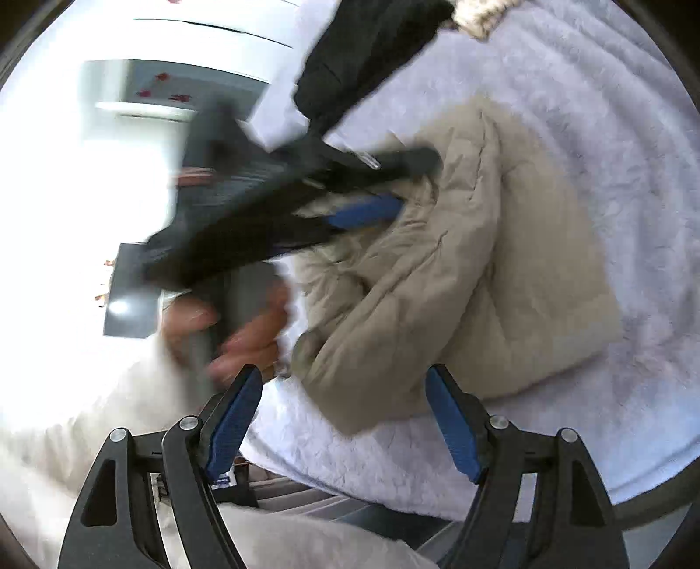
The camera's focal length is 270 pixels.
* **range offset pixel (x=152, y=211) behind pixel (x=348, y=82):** 123.4 centimeters.
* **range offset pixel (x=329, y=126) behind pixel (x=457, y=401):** 42.2 centimeters.
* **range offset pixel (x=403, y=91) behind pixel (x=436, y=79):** 5.8 centimeters.
